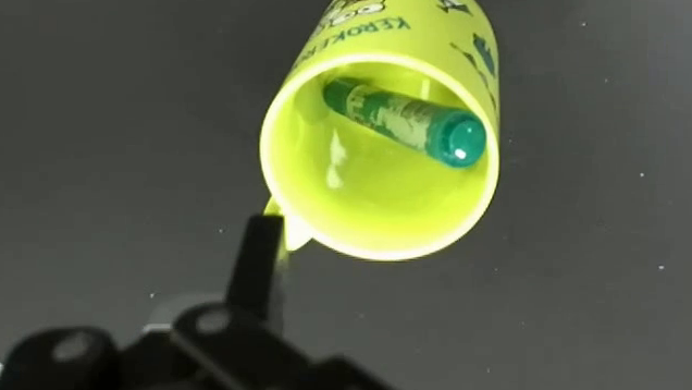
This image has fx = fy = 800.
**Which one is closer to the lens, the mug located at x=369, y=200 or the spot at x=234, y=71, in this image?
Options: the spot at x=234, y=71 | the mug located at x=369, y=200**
the mug located at x=369, y=200

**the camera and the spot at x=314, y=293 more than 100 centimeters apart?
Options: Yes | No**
No

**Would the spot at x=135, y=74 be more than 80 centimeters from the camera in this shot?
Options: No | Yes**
No

